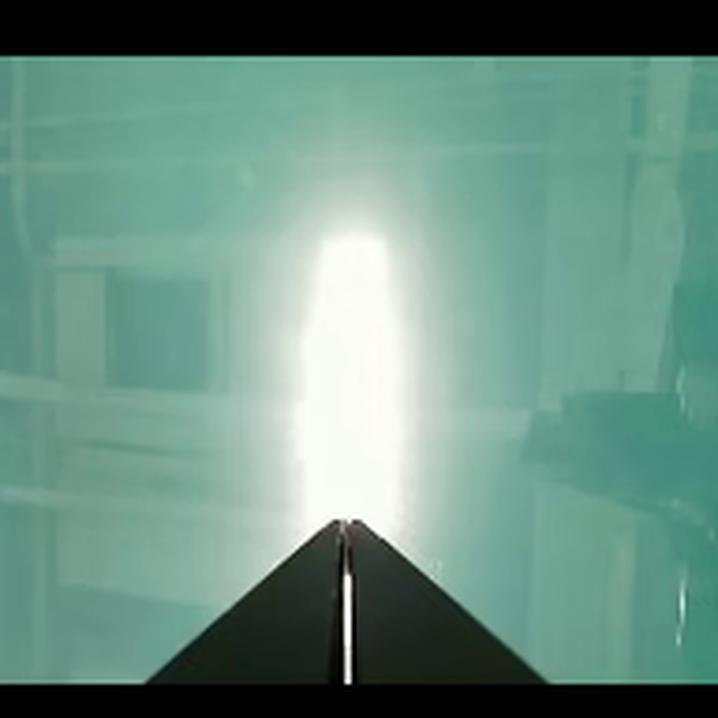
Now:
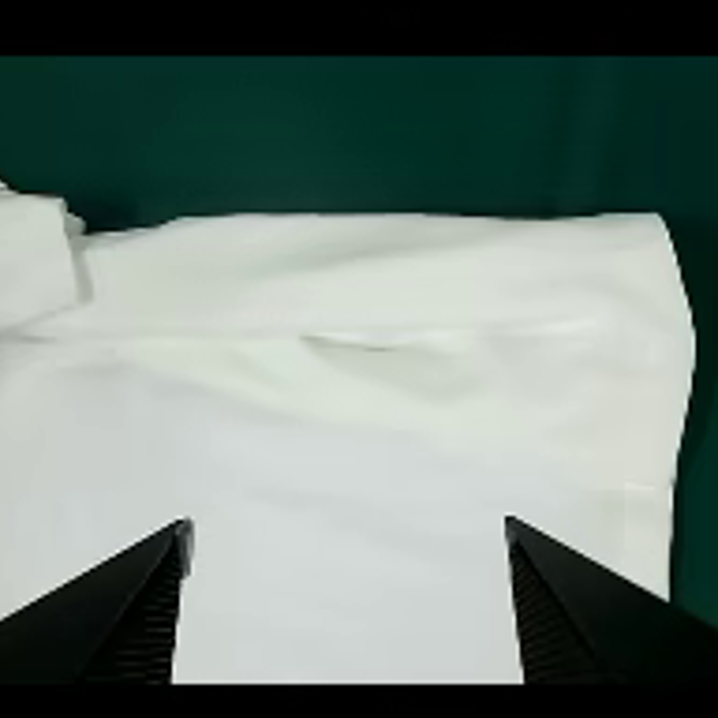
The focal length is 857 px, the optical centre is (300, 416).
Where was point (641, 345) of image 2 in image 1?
out of view
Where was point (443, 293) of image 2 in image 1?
out of view
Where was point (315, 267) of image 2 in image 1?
out of view
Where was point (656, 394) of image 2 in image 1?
out of view
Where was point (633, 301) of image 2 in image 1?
out of view
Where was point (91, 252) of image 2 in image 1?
out of view
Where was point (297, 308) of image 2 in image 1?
out of view
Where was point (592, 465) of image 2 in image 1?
out of view
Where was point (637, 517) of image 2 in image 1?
out of view
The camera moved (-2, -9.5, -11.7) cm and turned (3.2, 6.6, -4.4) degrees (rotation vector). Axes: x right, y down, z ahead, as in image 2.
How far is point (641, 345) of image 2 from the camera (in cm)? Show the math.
Match in image 1: out of view, so can't triangulate
Depth by eye ≈ 36.7 cm
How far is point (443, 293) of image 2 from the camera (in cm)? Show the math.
Match in image 1: out of view, so can't triangulate
Depth by eye ≈ 38.5 cm
